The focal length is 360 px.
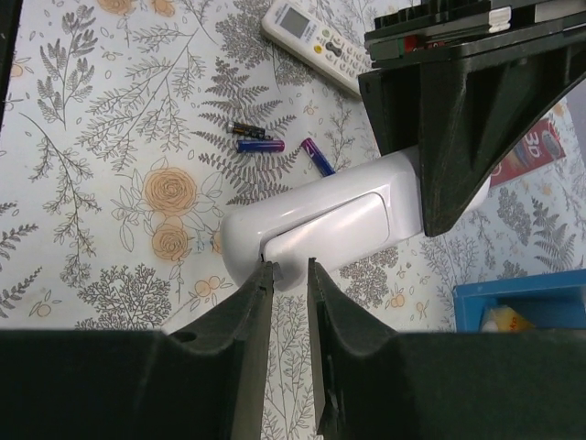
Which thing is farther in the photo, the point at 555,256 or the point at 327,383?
the point at 555,256

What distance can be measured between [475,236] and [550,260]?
0.13 meters

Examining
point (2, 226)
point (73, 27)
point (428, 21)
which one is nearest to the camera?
point (428, 21)

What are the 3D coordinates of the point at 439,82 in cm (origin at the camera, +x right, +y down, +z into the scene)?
(5.5, -5.3, 13.4)

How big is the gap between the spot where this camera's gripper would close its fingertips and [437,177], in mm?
75

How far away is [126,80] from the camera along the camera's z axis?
28.9cm

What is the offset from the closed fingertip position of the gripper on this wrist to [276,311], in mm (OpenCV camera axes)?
(-13, 51, 141)

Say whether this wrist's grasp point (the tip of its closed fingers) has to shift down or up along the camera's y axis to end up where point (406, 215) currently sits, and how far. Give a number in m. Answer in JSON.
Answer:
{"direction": "up", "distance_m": 0.023}

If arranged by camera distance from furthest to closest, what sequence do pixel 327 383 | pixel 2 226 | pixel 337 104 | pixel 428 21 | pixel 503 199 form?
pixel 503 199 → pixel 337 104 → pixel 2 226 → pixel 428 21 → pixel 327 383

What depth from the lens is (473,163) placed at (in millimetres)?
161

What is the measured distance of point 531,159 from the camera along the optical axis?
419 mm

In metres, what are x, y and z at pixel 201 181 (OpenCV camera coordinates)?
(-0.074, -0.035, 0.293)

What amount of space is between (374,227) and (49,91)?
0.848 ft

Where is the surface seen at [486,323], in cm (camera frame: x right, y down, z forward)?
(18.7, 9.6, 34.5)

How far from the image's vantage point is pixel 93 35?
28.7 centimetres

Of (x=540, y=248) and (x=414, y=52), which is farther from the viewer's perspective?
(x=540, y=248)

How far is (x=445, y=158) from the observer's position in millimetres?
152

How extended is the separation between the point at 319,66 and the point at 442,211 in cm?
24.0

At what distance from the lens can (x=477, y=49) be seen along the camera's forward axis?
0.12m

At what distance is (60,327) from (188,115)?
0.604ft

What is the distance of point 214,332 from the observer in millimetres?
78

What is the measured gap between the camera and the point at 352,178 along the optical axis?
0.16m

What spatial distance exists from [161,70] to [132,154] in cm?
8.2

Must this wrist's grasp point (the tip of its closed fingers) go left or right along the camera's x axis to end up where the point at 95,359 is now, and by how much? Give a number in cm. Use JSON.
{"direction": "left", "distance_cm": 1.7}

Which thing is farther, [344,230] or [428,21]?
[344,230]

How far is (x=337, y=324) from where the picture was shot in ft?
0.27

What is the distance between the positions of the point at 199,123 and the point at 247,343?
0.860 feet
